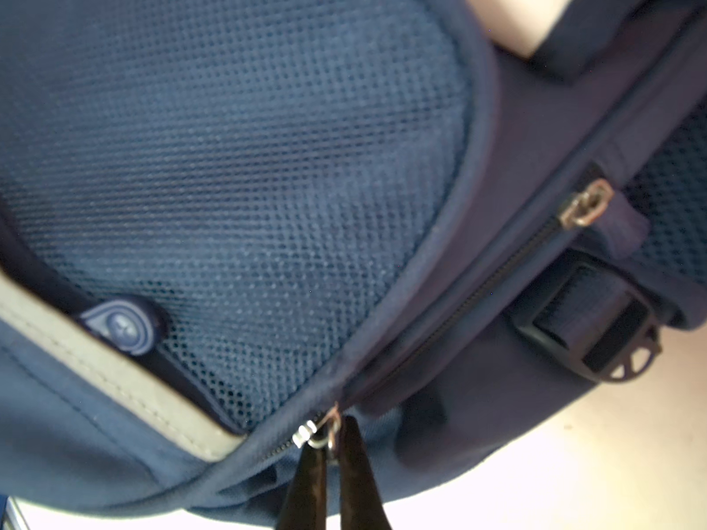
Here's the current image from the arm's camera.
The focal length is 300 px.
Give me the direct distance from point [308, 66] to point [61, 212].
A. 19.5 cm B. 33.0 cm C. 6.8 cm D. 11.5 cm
C
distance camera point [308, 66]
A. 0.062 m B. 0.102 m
A
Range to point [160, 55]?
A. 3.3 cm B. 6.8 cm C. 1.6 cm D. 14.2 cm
B
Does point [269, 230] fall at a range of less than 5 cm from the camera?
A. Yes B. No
B
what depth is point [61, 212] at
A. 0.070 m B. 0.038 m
A
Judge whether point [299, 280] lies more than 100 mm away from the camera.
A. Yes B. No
B
